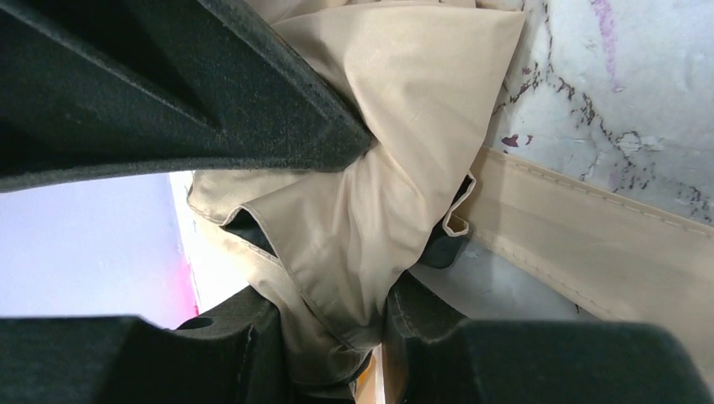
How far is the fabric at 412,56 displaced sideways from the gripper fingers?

2.0 centimetres to the right.

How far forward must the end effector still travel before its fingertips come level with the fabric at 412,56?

~0.5 centimetres.

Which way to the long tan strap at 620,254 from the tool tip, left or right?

Right.

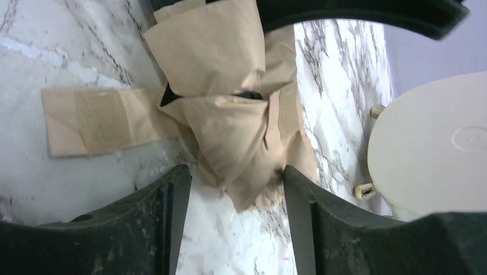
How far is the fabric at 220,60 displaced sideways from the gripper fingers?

0.5 centimetres to the left.

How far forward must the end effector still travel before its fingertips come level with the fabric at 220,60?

~1.1 centimetres.

